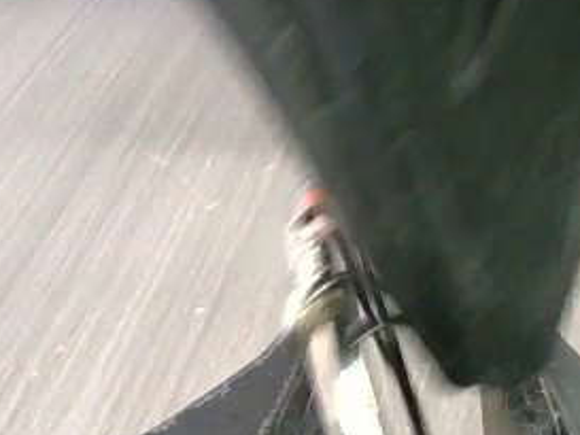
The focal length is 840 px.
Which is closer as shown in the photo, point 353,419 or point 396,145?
point 396,145

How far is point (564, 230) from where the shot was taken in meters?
0.08

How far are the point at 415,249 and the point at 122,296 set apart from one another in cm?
53.0

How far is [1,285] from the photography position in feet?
2.05

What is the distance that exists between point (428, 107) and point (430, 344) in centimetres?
2.9

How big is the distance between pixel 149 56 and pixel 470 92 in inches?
29.15

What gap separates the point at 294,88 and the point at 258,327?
0.48 m

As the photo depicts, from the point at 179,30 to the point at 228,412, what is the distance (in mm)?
745

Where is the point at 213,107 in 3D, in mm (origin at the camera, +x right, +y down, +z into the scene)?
(-61, -91, 712)

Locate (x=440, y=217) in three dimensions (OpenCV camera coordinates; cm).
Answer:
(1.3, 0.0, 7.3)

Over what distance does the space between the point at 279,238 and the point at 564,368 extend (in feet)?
1.62

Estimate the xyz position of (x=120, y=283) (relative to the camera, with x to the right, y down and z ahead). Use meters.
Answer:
(-0.113, 0.045, 0.598)

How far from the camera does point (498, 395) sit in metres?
0.10

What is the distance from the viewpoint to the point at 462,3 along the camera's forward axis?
0.211 feet

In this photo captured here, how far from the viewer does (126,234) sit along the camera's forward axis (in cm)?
63.0

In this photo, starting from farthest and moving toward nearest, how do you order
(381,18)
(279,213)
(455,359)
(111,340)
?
1. (279,213)
2. (111,340)
3. (455,359)
4. (381,18)

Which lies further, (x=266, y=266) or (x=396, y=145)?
(x=266, y=266)

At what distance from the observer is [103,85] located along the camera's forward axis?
2.513 ft

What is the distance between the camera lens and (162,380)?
1.747 feet

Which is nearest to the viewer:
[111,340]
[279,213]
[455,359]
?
[455,359]

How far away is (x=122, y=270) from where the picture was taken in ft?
1.99

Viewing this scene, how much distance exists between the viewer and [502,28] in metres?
0.07

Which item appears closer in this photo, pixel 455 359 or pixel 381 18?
pixel 381 18
